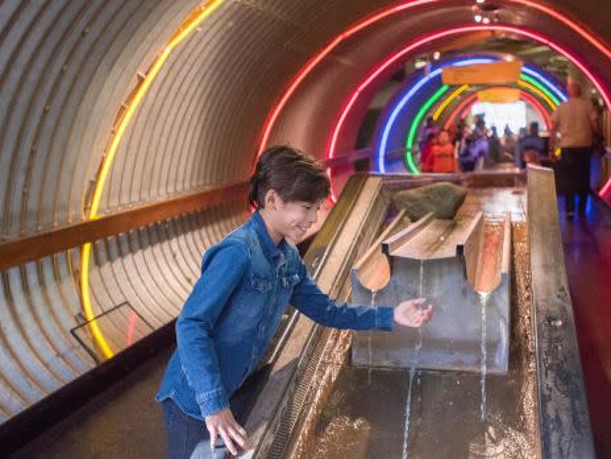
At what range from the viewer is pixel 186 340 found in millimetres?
3078

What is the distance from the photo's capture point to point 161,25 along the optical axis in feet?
25.2

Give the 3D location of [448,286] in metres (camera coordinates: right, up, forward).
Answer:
(0.82, -0.33, 4.94)

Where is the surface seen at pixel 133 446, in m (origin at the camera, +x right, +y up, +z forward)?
(-1.18, -1.49, 6.02)

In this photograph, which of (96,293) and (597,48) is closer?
(96,293)

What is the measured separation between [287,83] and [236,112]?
6.36 feet

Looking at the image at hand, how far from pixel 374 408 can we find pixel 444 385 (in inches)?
16.4

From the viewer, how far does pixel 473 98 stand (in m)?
38.0

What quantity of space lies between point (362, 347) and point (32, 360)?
2.78m

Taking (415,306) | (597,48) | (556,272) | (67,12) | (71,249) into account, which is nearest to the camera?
(415,306)

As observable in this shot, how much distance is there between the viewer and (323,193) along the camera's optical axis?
11.1ft

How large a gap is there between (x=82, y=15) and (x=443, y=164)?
11292mm

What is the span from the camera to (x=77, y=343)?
701cm

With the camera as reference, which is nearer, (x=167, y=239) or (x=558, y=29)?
(x=167, y=239)

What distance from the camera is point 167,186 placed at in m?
9.46

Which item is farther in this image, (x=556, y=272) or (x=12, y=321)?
(x=12, y=321)

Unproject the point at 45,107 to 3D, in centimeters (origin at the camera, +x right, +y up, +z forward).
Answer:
(-195, 91, 658)

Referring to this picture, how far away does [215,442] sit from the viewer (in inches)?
132

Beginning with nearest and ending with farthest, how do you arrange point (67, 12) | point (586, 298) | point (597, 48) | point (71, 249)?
point (67, 12) → point (71, 249) → point (586, 298) → point (597, 48)

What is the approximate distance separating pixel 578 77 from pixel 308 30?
560 inches

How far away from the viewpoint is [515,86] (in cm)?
3432

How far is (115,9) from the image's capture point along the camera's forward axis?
6.74 metres

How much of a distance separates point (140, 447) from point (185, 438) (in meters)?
2.71
